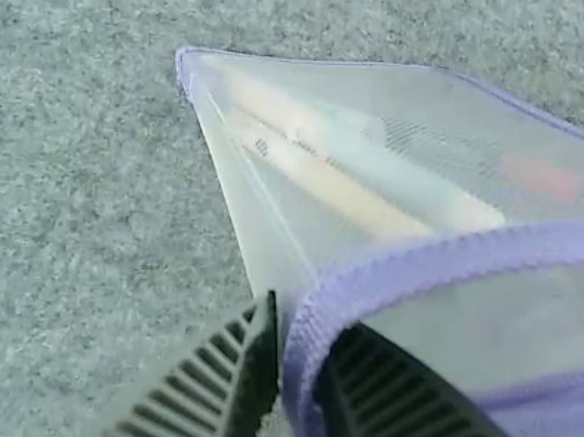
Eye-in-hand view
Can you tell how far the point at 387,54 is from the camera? 12.2 inches
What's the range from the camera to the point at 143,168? 11.1 inches
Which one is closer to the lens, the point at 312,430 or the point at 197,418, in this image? the point at 197,418
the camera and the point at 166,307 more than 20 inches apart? nope
